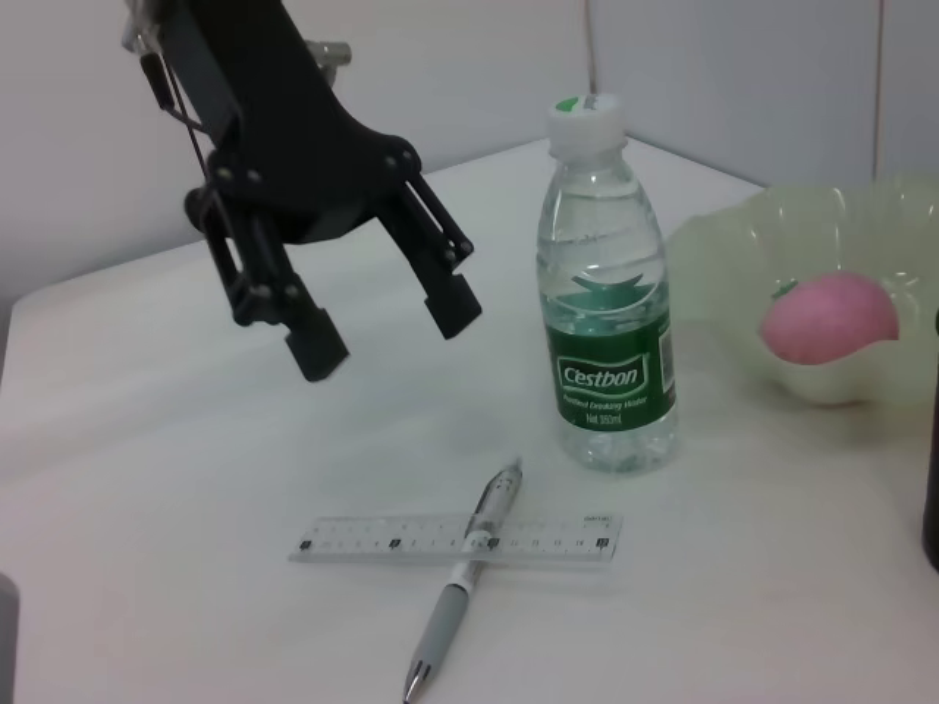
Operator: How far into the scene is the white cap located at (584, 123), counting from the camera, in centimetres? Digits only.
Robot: 36.4
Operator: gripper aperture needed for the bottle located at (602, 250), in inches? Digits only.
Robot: 2.2
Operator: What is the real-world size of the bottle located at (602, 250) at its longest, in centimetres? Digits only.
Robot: 18.0
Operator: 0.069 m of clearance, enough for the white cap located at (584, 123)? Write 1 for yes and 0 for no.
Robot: 1
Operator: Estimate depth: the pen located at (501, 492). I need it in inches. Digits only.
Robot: 17.1
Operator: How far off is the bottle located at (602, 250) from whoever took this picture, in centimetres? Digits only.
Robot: 38.6
